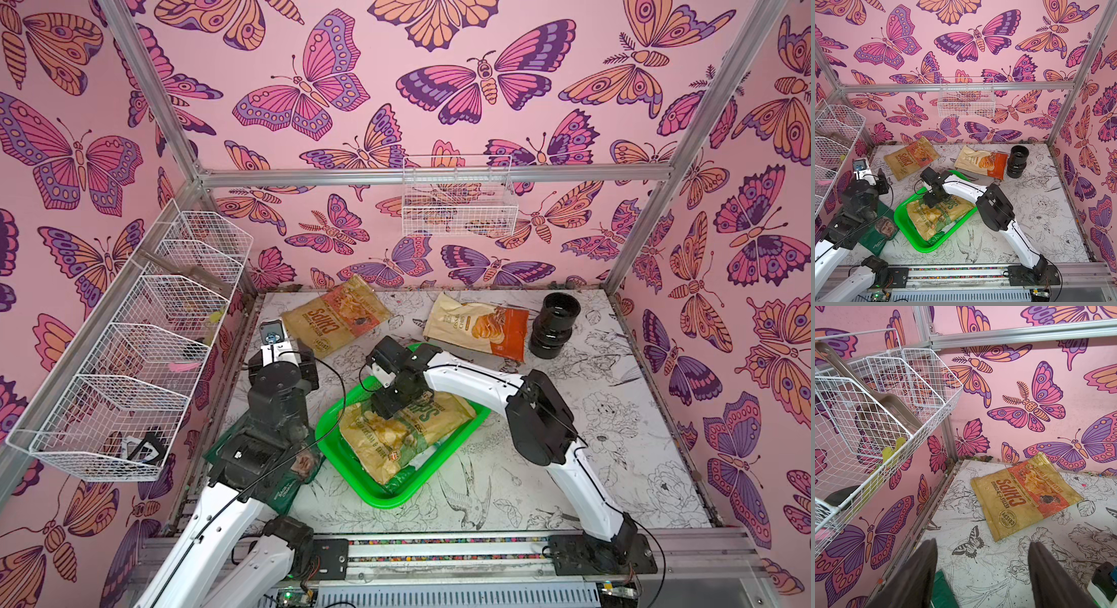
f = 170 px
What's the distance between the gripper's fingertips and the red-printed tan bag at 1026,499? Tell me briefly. Measured from the fingertips, the red-printed tan bag at 1026,499 is 0.438 meters away.
